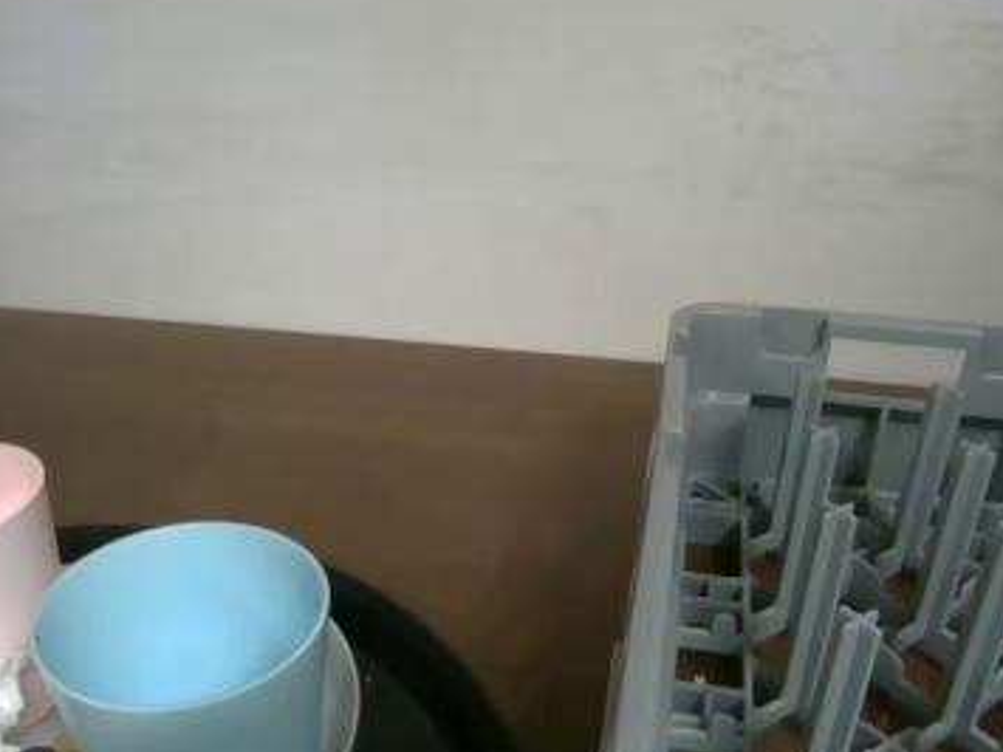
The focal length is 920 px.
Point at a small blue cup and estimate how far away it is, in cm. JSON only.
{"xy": [182, 626], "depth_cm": 27.8}
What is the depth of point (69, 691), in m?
0.21
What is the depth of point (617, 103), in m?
0.55
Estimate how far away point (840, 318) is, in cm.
41.6
